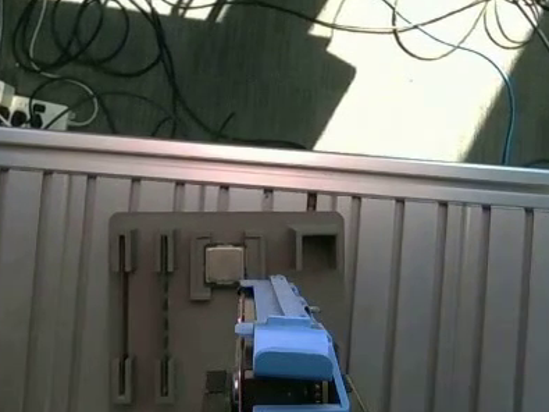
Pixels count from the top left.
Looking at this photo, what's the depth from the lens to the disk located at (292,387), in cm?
12.6 centimetres

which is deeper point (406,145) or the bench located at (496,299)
Point (406,145)

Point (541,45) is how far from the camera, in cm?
140.0 centimetres

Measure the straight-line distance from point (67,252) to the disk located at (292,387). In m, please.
0.407 metres

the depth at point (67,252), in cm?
48.6 centimetres

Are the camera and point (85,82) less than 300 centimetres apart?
Yep

